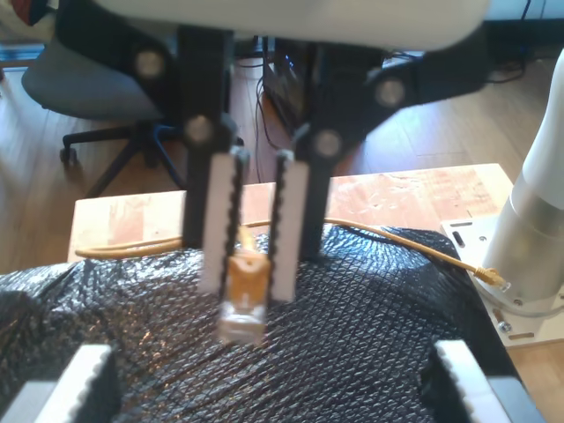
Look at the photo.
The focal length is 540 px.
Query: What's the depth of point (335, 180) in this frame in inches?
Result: Depth: 29.2 inches.
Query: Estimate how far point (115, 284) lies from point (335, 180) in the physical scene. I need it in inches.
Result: They're about 13.6 inches apart.
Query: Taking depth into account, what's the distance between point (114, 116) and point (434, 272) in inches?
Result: That's roughly 38.9 inches.
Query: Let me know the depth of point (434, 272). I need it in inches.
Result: It's roughly 21.7 inches from the lens.
